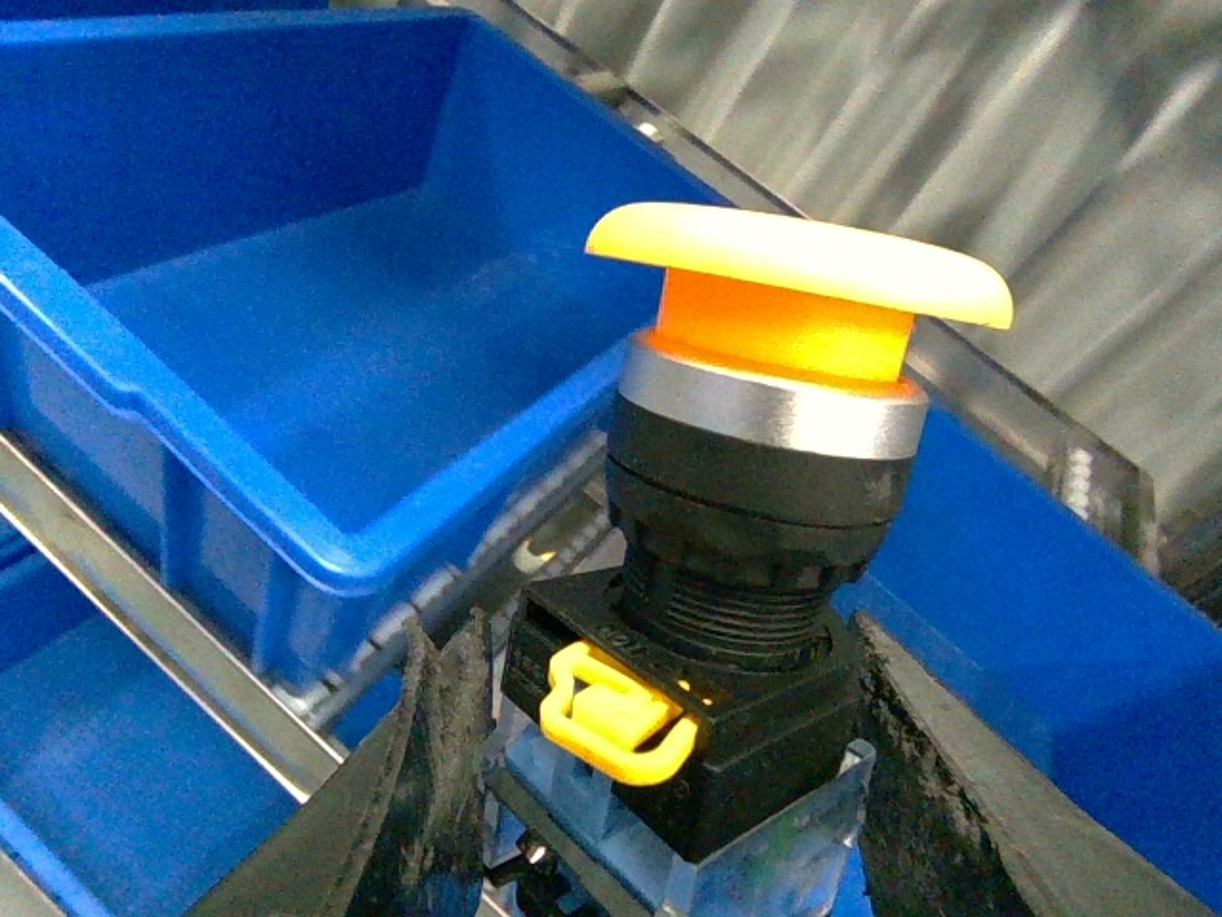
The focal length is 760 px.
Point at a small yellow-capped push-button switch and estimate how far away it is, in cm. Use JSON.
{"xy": [770, 295], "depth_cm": 6.7}
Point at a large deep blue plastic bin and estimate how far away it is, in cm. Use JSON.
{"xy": [201, 291], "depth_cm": 53.7}
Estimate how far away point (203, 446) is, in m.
0.265
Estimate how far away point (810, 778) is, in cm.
8.1
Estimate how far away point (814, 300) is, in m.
0.066
